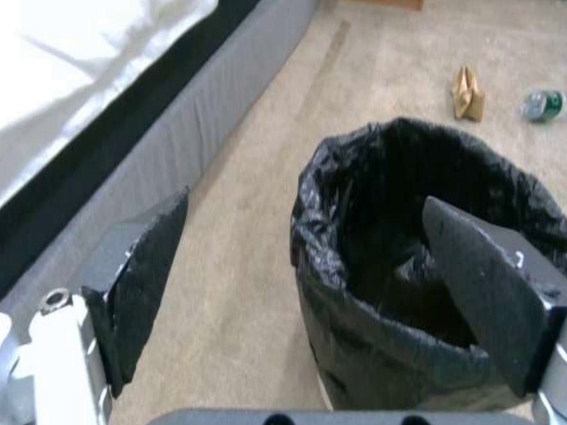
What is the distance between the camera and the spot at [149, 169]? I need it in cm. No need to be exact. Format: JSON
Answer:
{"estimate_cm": 58}
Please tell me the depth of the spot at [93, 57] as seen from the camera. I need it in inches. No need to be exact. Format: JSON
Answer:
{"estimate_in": 14}
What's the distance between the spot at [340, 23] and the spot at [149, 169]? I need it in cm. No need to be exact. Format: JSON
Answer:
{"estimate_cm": 103}
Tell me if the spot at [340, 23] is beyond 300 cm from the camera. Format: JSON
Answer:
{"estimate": false}
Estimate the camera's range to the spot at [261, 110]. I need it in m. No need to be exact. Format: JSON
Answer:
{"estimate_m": 0.95}
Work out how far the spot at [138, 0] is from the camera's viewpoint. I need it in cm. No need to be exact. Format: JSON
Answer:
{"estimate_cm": 40}
